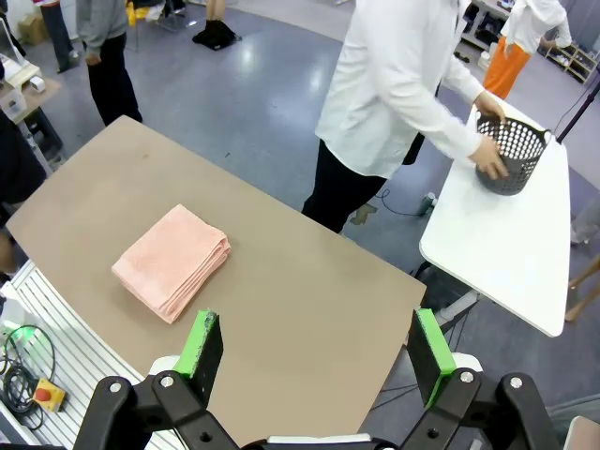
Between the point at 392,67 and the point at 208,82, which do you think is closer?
the point at 392,67

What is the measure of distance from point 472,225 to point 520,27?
6.001ft

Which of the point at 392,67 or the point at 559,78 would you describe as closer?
the point at 392,67

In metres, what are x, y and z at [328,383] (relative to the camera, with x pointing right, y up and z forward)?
(0.060, -0.351, 0.719)

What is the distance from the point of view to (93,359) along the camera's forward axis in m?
0.783

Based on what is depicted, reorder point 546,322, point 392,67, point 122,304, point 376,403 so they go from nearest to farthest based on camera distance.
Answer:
point 392,67 < point 122,304 < point 546,322 < point 376,403

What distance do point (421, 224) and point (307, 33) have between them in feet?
8.084

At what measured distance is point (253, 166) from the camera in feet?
7.113

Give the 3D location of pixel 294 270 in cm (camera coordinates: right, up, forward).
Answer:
(-1.9, -10.2, 86.0)

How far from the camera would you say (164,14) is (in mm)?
2964

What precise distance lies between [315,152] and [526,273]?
164.5cm

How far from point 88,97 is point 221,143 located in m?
1.453

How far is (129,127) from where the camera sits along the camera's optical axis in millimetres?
1058

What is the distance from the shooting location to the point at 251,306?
2.616 feet

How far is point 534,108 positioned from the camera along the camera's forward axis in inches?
124.41

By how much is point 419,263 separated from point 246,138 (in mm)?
1428

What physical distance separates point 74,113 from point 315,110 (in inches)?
80.33

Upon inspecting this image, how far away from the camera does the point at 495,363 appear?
1.614 meters

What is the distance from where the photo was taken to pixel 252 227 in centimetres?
91.1

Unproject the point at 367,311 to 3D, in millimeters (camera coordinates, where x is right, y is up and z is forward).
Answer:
(165, -204, 822)

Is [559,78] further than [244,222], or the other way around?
[559,78]

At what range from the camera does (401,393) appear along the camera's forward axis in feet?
5.215

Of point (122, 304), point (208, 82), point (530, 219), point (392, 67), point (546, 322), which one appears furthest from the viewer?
point (208, 82)
